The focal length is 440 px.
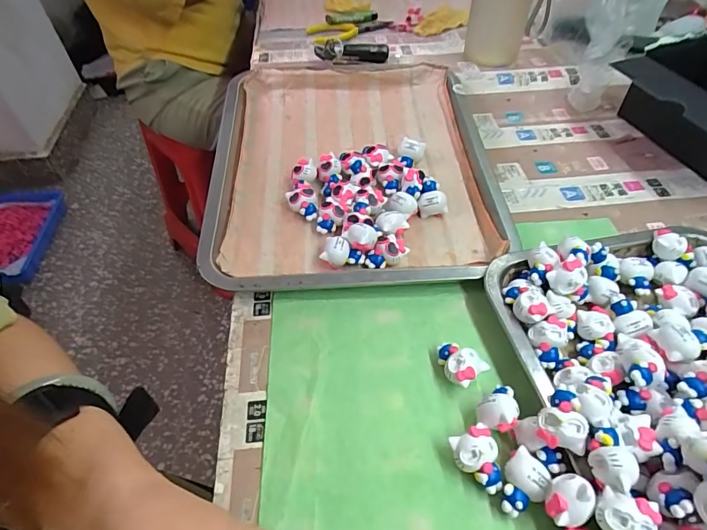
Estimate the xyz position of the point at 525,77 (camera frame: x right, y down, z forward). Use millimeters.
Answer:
(213, -232, 544)

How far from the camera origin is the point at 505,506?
241 millimetres

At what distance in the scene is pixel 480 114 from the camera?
1.719ft

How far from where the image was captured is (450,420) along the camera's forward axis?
0.28 m

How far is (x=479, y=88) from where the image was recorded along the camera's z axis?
547mm

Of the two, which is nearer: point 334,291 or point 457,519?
point 457,519

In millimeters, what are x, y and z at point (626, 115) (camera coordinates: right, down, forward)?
(315, -172, 508)

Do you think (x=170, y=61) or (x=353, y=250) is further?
(x=170, y=61)

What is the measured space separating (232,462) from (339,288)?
0.14 metres

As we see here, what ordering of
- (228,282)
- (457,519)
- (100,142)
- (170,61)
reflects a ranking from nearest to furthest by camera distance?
1. (457,519)
2. (228,282)
3. (170,61)
4. (100,142)

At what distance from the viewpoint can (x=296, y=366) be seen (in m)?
0.31

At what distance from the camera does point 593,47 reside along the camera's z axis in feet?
1.67

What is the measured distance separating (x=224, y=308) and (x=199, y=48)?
704 millimetres

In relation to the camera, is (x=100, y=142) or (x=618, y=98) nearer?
(x=618, y=98)

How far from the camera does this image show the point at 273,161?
1.490 feet

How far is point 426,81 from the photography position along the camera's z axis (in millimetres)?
534

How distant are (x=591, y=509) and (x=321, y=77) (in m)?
0.49

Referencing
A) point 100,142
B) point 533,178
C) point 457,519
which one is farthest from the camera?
point 100,142

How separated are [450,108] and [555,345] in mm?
298

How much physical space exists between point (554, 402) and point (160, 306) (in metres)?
1.25

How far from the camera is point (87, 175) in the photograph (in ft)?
5.89

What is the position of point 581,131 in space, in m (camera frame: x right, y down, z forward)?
(0.260, -0.152, 0.500)

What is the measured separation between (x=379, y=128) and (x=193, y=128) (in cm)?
56.6
